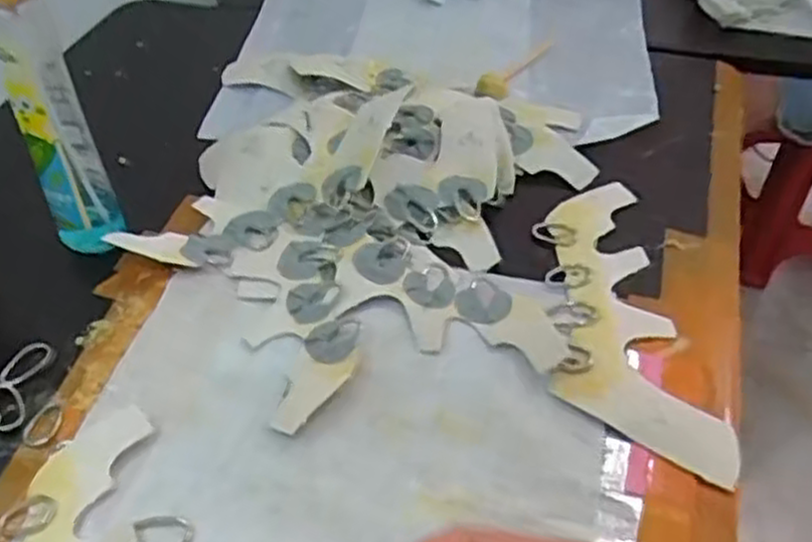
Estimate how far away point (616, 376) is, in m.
0.465
